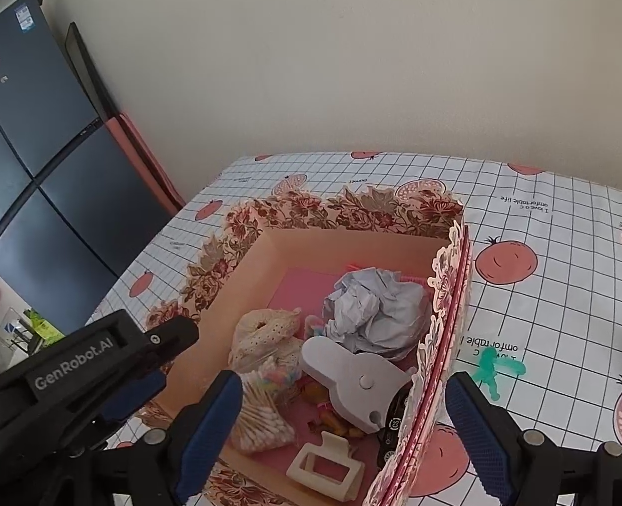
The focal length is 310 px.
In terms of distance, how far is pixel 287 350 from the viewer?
277 mm

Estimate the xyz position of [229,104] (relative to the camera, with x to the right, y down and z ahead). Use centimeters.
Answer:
(-23.6, -42.4, 78.8)

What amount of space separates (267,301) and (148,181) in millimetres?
1367

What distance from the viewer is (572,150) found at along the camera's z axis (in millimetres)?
340

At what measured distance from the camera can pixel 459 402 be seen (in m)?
0.088

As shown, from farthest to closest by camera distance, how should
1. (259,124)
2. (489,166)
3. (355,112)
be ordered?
(259,124)
(355,112)
(489,166)

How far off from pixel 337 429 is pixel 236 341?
142 mm

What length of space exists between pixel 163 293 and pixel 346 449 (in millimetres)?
425

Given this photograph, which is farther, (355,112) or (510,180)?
(355,112)

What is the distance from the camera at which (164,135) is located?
1.166 m

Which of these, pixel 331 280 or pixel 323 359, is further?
pixel 331 280

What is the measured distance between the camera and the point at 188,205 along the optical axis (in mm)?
742

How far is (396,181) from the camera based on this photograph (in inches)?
17.99

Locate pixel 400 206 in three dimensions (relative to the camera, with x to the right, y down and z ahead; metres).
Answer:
(0.072, -0.039, 0.241)

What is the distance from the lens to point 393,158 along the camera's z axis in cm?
50.8

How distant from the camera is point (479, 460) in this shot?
0.067 metres

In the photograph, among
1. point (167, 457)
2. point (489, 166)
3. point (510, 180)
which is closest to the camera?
point (167, 457)

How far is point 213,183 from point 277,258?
19.29 inches

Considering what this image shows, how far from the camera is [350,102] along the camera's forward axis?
572 mm

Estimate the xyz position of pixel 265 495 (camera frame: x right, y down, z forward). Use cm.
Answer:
(-2.9, 13.2, 13.1)

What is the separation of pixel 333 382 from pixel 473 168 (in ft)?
1.247

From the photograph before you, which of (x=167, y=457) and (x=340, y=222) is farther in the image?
(x=340, y=222)

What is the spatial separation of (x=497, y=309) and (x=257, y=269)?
0.854 feet
